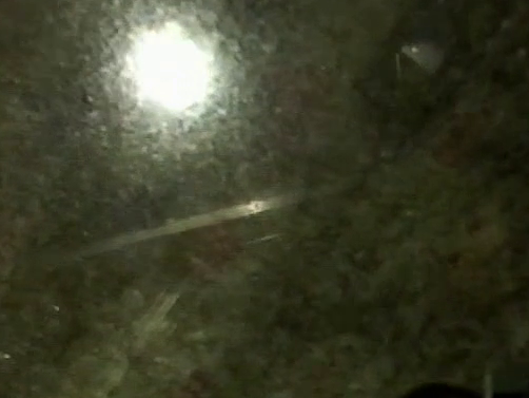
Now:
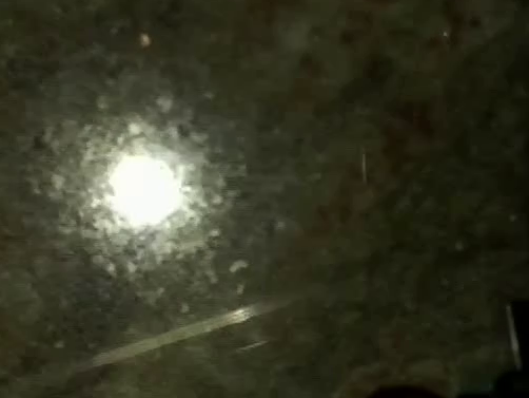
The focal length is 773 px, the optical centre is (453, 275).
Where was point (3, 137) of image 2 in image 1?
out of view
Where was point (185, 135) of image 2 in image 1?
out of view
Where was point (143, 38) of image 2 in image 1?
out of view
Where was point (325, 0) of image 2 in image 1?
out of view
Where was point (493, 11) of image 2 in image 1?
out of view
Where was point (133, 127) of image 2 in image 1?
out of view
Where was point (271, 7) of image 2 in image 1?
out of view
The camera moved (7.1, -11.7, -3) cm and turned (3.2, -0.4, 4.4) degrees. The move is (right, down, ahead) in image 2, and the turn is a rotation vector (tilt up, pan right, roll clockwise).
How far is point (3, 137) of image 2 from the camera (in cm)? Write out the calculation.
In image 1: out of view, so can't triangulate
Estimated depth: about 16.7 cm
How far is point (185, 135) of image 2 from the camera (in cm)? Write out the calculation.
In image 1: out of view, so can't triangulate
Estimated depth: about 16.6 cm
